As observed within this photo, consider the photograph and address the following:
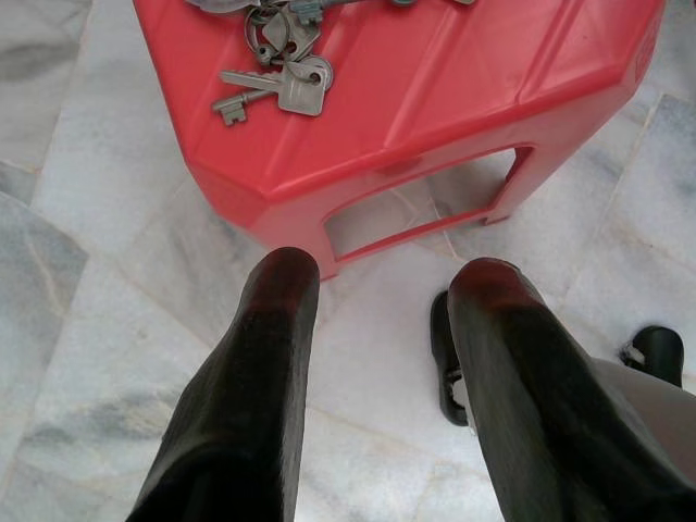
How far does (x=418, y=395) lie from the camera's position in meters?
0.635

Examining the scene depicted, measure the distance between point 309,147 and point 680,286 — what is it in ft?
2.080

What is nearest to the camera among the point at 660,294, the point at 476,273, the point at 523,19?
the point at 476,273

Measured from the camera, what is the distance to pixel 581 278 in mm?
624

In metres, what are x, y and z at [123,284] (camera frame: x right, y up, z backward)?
(-0.350, -0.038, -0.688)

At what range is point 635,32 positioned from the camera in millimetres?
211

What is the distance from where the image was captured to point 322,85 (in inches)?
8.47

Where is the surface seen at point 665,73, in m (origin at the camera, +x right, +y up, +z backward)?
(0.456, 0.268, -0.619)

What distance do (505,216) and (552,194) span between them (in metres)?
0.090

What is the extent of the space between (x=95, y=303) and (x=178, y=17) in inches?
23.36

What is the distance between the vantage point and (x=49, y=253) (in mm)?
703

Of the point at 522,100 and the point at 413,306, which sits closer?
the point at 522,100

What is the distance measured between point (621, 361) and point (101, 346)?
0.782m

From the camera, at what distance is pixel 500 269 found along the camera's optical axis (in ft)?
0.324

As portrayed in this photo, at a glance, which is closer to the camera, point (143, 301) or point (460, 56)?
point (460, 56)

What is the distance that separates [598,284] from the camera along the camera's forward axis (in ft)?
2.039

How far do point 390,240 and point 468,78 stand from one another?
32.1 centimetres

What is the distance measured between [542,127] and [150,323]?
2.059 ft

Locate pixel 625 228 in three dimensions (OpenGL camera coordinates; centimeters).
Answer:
(39.9, 4.5, -61.9)

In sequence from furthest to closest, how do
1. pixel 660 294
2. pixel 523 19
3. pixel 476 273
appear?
1. pixel 660 294
2. pixel 523 19
3. pixel 476 273

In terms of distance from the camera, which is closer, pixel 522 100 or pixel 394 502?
pixel 522 100

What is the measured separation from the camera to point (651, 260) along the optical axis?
2.019 ft

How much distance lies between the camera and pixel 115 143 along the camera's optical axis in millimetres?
696
